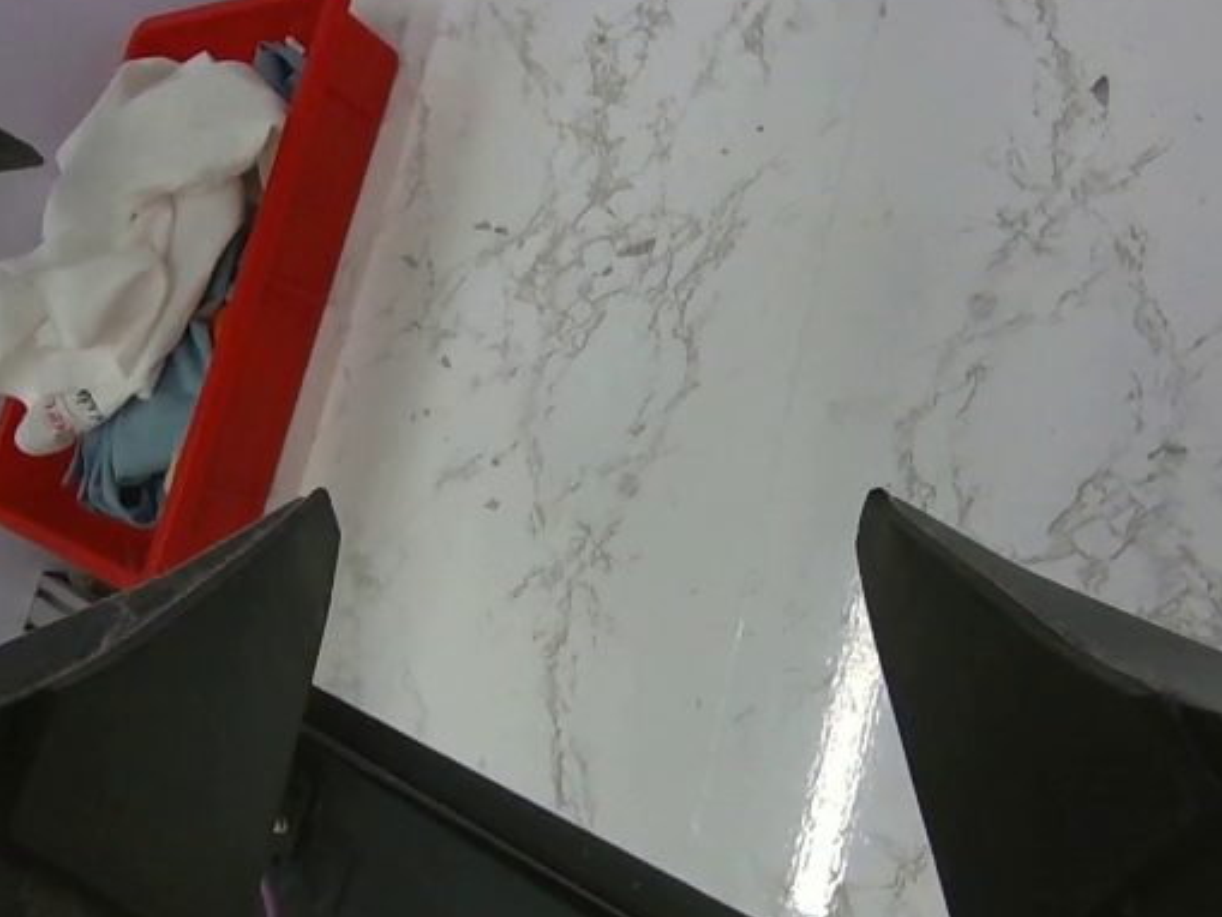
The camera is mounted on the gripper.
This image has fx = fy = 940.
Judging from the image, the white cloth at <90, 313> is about 28 cm long.
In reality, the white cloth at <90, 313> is 12 cm wide.
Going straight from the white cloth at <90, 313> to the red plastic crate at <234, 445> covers 12 cm.
